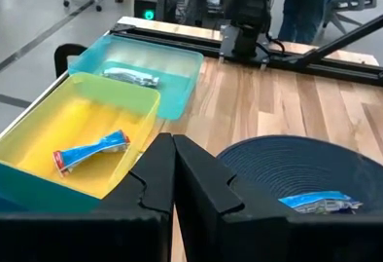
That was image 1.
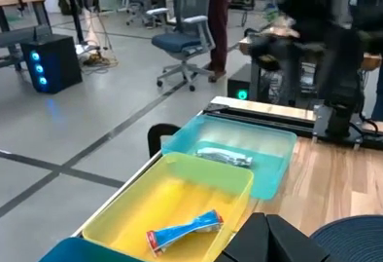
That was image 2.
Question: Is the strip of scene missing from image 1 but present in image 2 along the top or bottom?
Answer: top

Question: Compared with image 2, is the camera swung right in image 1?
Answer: yes

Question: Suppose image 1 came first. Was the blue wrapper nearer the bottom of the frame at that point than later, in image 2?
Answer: no

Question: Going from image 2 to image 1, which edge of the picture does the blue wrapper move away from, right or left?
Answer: right

